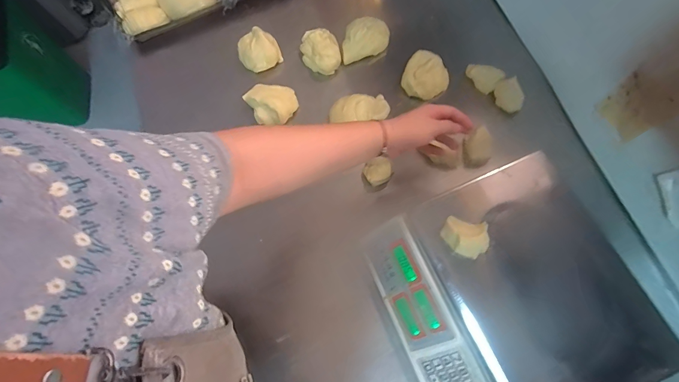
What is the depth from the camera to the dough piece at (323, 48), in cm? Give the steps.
Opposite edges: (320, 28), (320, 74)
Physical span parallel to the image plane ≈ 10.3 cm
Span in the image = 74 - 28 = 46 px
Focal length ≈ 340 px
Depth = focal length × physical span / span in the image = 340 × 10.3 / 46 = 76.1 cm
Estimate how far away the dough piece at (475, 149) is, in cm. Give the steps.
Opposite edges: (478, 125), (478, 167)
Physical span parallel to the image plane ≈ 7.7 cm
Span in the image = 167 - 125 = 42 px
Depth = focal length × physical span / span in the image = 340 × 7.7 / 42 = 62.3 cm
